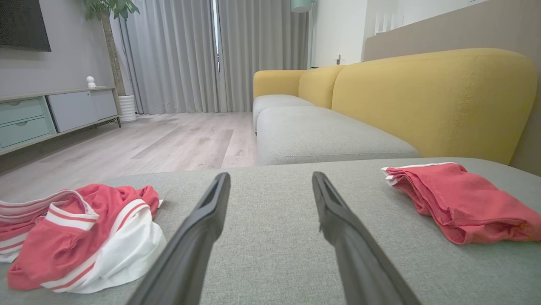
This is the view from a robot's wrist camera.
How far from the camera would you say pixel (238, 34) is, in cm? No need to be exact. 332 centimeters
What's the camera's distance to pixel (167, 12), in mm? 3145 millimeters
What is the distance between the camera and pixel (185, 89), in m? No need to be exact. 3.49 meters
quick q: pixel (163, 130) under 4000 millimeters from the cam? Yep
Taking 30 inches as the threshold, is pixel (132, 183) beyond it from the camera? Nope
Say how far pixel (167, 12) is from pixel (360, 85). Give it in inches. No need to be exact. 130 inches
